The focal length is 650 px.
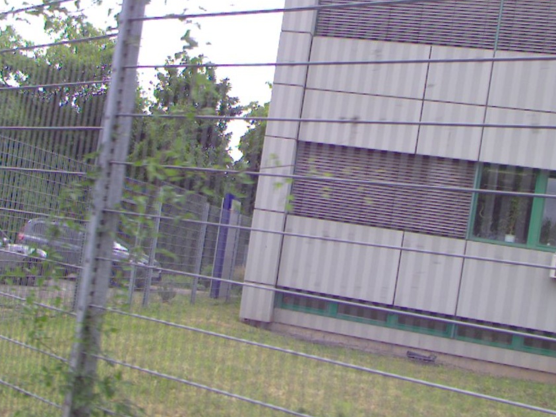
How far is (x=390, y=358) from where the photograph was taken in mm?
12901

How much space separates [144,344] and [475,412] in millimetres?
4287

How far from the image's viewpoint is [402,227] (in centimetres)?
1458

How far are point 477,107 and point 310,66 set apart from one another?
0.61 meters

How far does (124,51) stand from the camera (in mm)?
2884

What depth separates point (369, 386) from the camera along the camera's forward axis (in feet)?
25.4

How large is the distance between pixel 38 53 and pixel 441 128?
220 centimetres

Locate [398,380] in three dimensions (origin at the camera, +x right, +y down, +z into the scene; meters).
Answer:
(1.68, 2.29, 8.79)

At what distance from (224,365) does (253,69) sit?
5723 mm

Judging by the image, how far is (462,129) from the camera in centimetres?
206

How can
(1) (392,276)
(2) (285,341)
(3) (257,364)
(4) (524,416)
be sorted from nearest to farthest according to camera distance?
(4) (524,416)
(3) (257,364)
(2) (285,341)
(1) (392,276)

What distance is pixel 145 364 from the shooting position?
7.09 m

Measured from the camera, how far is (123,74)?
2.86 m

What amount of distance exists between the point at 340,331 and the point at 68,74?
40.1 feet

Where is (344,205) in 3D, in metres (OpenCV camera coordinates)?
(1.53, -0.05, 14.95)

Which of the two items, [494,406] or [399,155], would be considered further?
[399,155]

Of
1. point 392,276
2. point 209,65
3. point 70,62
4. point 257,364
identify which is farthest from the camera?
point 392,276

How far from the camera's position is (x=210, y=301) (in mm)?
18447

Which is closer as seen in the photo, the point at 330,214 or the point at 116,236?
the point at 116,236

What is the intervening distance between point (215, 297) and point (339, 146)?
5248 millimetres

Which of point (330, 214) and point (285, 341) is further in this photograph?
point (330, 214)

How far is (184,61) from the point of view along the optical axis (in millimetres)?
2690

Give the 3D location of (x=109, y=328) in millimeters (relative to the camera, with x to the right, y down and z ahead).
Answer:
(-714, 495, 2761)
